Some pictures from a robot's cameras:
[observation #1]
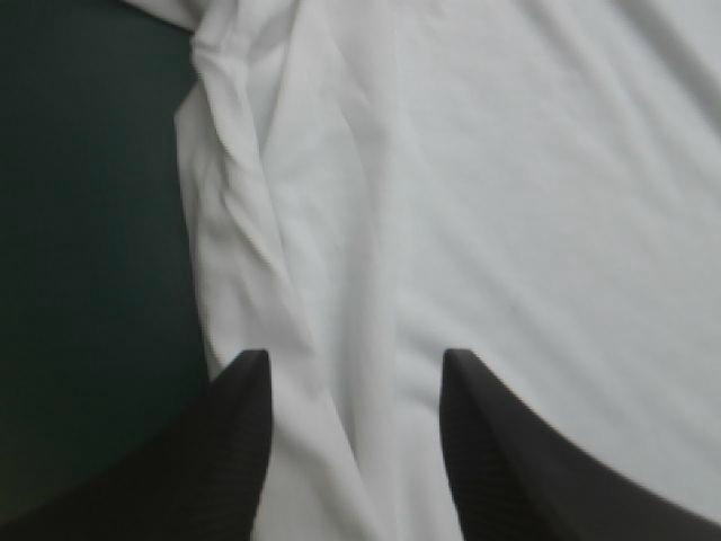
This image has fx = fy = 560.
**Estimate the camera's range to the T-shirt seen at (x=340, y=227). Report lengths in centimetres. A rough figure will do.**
24

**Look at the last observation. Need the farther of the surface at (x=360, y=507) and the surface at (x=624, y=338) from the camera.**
surface at (x=624, y=338)

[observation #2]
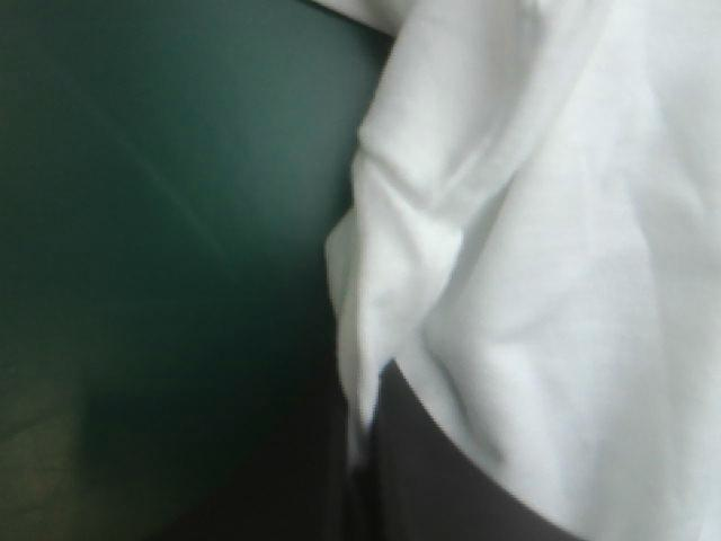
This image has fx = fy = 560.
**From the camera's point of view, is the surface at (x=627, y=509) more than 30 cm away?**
No

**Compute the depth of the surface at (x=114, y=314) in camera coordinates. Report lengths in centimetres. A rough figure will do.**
12

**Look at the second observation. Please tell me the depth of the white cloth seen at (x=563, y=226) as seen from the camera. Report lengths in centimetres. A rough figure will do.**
13

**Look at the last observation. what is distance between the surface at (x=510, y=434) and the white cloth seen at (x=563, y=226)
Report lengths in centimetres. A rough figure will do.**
5

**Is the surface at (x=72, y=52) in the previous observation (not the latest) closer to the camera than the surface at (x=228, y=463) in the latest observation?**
No

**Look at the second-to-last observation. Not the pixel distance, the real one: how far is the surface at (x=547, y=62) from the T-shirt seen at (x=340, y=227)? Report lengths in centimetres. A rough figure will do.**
14

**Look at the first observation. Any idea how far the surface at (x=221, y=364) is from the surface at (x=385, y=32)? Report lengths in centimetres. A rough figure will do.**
17

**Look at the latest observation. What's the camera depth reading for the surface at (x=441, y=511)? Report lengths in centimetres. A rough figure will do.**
6

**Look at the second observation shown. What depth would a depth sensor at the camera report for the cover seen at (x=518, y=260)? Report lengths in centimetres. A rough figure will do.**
13

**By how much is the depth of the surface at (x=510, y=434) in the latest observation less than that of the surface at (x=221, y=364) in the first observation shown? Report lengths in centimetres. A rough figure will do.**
9

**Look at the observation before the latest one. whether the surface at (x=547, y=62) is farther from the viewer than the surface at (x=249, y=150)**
Yes

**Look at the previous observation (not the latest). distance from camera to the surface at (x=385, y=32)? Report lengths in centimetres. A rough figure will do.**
26

